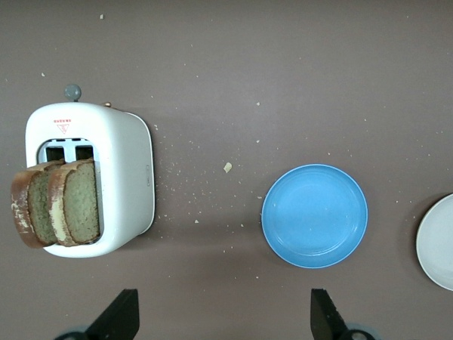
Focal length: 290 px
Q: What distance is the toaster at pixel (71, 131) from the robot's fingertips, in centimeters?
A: 35.3 cm
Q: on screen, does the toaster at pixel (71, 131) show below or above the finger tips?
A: above
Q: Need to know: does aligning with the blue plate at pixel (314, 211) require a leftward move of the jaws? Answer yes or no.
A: no
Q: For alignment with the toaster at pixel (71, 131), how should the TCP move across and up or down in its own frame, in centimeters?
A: left by 22.7 cm and up by 11.4 cm
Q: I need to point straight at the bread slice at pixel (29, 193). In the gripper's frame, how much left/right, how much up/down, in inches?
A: left by 9.5 in and up by 1.4 in
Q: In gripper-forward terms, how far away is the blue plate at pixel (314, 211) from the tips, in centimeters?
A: 39.9 cm
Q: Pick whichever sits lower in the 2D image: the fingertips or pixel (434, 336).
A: pixel (434, 336)
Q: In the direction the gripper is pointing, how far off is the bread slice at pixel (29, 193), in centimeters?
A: 18.0 cm
